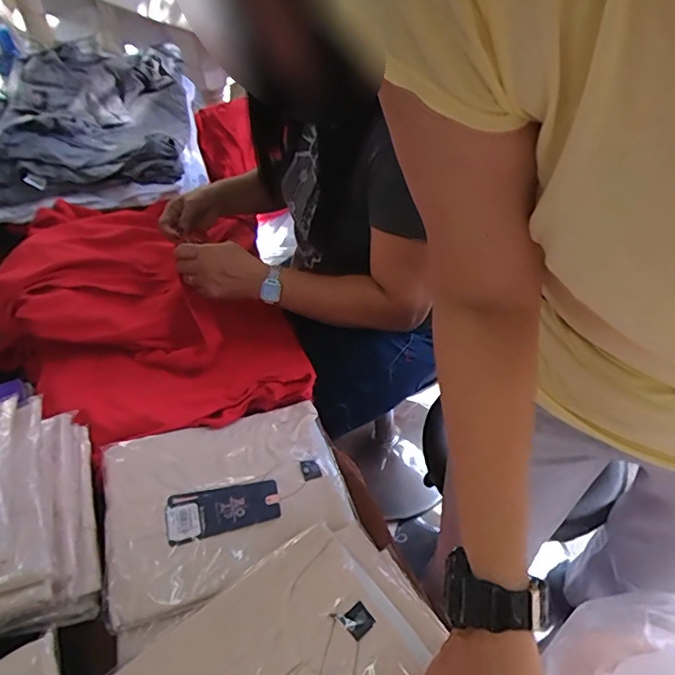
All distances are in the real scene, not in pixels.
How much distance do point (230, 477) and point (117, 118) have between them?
0.924m

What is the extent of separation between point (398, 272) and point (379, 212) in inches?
3.29

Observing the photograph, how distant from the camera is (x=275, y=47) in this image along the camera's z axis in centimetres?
67.4

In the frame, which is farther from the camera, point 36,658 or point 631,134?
point 36,658

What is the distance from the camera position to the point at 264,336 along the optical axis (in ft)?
2.417

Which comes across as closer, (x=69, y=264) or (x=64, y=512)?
(x=64, y=512)

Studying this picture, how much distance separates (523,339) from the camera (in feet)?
1.239

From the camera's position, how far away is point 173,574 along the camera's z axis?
52.5 centimetres

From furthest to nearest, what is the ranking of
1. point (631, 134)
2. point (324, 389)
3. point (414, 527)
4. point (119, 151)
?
point (414, 527) > point (119, 151) > point (324, 389) > point (631, 134)

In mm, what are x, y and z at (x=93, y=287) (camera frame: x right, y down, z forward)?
(-371, -77, 781)

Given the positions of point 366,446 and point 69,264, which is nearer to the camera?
point 69,264

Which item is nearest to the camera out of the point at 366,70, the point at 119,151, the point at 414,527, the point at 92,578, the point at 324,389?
the point at 92,578

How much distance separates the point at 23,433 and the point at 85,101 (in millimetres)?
907

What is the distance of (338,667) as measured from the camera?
453 millimetres

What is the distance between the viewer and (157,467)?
60.6cm

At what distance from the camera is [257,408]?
68.1cm

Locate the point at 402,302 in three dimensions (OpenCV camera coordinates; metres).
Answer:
(0.091, -0.050, 0.726)

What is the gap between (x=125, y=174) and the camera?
0.969 meters

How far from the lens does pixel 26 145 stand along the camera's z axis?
3.060 ft

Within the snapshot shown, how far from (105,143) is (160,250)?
0.310 metres

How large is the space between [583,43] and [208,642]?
1.772 feet

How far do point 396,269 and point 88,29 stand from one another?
1066 millimetres

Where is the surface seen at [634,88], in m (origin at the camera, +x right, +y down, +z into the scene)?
(0.113, -0.095, 0.196)
